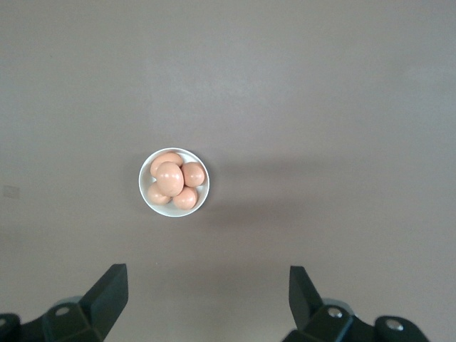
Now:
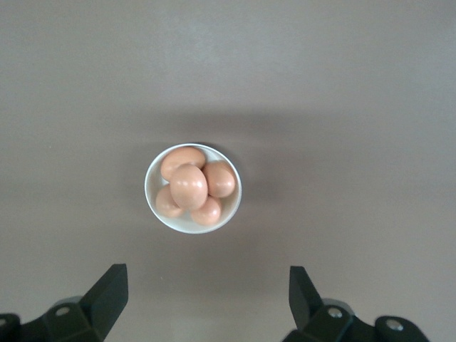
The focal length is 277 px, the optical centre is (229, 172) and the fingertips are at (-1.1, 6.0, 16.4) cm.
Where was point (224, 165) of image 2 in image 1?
[197, 164]
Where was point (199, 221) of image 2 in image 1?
[180, 206]
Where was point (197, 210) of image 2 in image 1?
[178, 197]
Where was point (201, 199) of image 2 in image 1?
[180, 187]
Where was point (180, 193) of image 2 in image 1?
[163, 183]
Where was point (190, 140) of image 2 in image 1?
[172, 148]
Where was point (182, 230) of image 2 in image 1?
[168, 215]
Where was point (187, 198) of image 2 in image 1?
[168, 186]
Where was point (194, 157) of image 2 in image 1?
[174, 159]
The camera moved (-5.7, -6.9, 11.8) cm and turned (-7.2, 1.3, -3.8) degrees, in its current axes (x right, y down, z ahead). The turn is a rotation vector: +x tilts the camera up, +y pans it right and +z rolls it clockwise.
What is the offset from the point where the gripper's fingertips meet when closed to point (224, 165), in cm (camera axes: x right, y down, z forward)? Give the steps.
Match in image 1: (197, 164)
Lens distortion: small
With the camera's turn undone = (197, 164) rotated by (7.2, -1.3, 3.8) degrees = (192, 126)
Parallax in y = 126 - 165 = -39 px
Pixels from centre = 126 - 172 = -46 px
Depth = (focal length × move down - pixels from centre × move ahead) / parallax = (277 × (-6.9) - (-46) × 11.8) / (-39) = (-1911.3 - (-542.8)) / (-39) = -1368.5 / (-39) = 35.1 cm
Right of the camera = (x - centre x) × depth / focal length = (224 - 229) × 35.1 / 277 = -0.6 cm
Down from the camera = (y - centre y) × depth / focal length = (165 - 172) × 35.1 / 277 = -0.9 cm
From the fingertips = (right, down, depth) - fingertips = (-0.6, -0.9, 35.1) - (-1.1, 6.0, 16.4) = (0.5, -6.9, 18.7) cm
Would the fingertips close on that exact spot? no
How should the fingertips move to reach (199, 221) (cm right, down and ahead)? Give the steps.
Match in image 1: (180, 206)
Lens distortion: small
With the camera's turn undone = (180, 206) rotated by (7.2, -1.3, 3.8) degrees = (173, 168)
Parallax in y = 168 - 221 = -53 px
Pixels from centre = 168 - 172 = -4 px
Depth = (focal length × move down - pixels from centre × move ahead) / parallax = (277 × (-6.9) - (-4) × 11.8) / (-53) = (-1911.3 - (-47.2)) / (-53) = -1864.1 / (-53) = 35.2 cm
Right of the camera = (x - centre x) × depth / focal length = (199 - 229) × 35.2 / 277 = -3.8 cm
Down from the camera = (y - centre y) × depth / focal length = (221 - 172) × 35.2 / 277 = 6.2 cm
From the fingertips = (right, down, depth) - fingertips = (-3.8, 6.2, 35.2) - (-1.1, 6.0, 16.4) = (-2.7, 0.2, 18.8) cm
Would the fingertips close on that exact spot? no
